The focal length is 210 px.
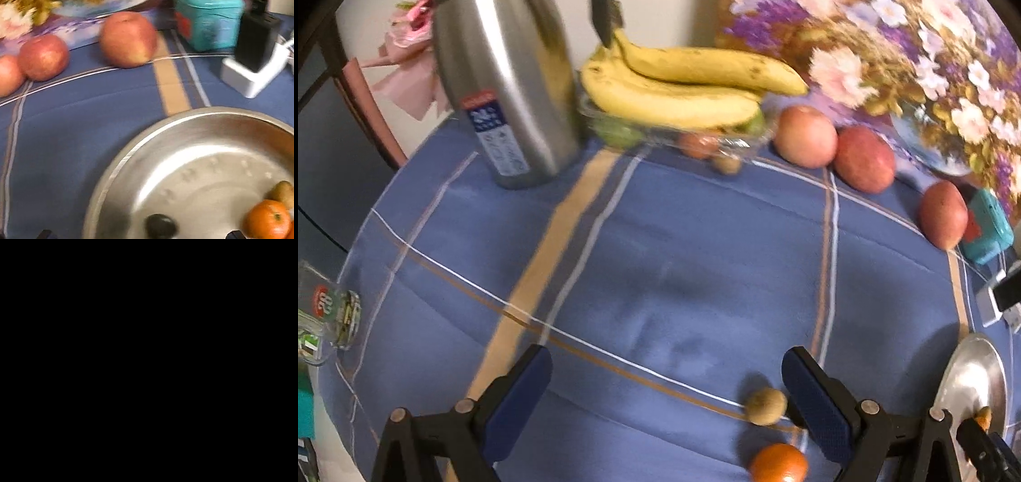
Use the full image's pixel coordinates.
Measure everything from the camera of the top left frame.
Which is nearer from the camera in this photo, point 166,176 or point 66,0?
point 166,176

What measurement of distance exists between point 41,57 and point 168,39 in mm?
187

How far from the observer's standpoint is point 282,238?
0.398ft

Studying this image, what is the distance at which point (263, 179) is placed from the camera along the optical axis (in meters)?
0.173

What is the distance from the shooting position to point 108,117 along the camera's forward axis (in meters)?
0.232

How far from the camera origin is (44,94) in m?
0.276

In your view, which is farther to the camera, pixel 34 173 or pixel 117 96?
pixel 117 96

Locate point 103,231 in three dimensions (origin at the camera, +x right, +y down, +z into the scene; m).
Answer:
(-0.033, 0.083, 0.142)

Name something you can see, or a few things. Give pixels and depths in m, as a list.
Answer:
- steel bowl (210, 128): 0.189 m
- teal box (206, 15): 0.242 m
- small brown fruit (283, 194): 0.144 m
- white power strip (255, 70): 0.216 m
- dark plum (160, 230): 0.142 m

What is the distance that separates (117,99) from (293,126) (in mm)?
205

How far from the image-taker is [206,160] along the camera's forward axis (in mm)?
190

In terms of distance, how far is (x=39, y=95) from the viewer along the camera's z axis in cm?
27.6

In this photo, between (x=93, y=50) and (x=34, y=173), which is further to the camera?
(x=93, y=50)

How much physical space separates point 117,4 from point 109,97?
0.164m

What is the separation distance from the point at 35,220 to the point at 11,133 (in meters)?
0.131

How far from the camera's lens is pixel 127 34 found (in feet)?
0.793

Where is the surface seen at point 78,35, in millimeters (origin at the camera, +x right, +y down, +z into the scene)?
(-109, -144, 323)

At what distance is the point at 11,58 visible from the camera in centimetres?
27.8
